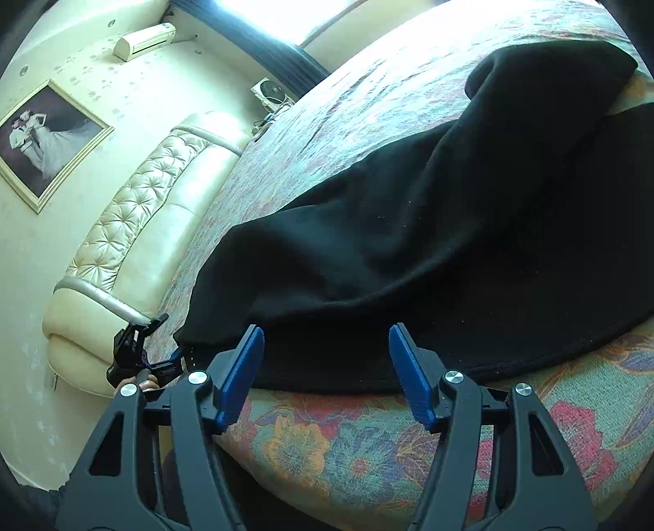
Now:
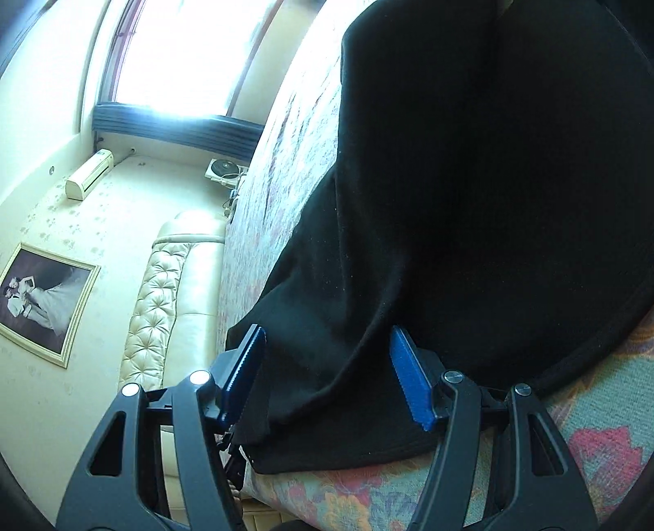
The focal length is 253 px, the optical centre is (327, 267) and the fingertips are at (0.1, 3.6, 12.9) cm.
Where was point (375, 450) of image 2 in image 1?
[368, 379]
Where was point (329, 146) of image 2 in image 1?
[413, 118]
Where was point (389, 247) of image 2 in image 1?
[468, 212]
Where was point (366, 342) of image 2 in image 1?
[411, 279]
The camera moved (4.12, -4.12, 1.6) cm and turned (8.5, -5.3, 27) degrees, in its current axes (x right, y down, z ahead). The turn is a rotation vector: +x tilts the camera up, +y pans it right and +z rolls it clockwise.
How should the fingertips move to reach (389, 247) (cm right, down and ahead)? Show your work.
Match in image 1: (468, 212)
Lens distortion: too large to triangulate
Estimated depth ≈ 12.6 cm
Right of the camera = (x - centre x) × depth / focal length = (389 - 327) × 12.6 / 253 = 3.1 cm
Down from the camera = (y - centre y) × depth / focal length = (247 - 267) × 12.6 / 253 = -1.0 cm
From the fingertips = (right, down, depth) - fingertips = (3.1, -1.0, 12.6) - (0.1, 3.6, 12.9) = (3.0, -4.6, -0.3) cm
Between the fingers? no
